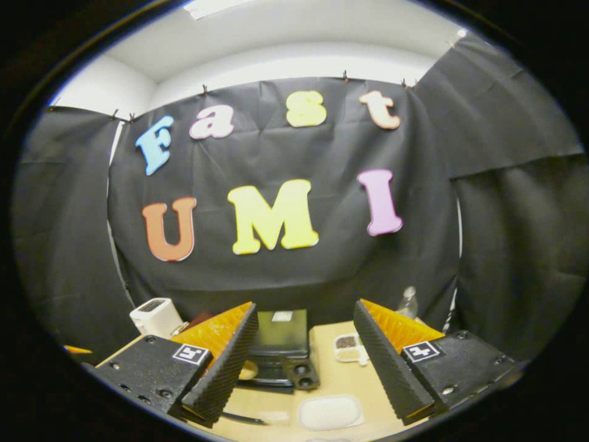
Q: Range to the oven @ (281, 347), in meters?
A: ~0.32 meters
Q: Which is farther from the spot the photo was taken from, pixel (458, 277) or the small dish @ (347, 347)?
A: pixel (458, 277)
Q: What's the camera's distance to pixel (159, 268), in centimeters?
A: ~72 centimeters
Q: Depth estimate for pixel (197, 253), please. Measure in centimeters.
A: ~74 centimeters
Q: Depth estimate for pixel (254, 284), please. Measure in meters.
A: ~0.73 meters
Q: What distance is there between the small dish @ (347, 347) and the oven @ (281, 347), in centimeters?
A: ~30 centimeters
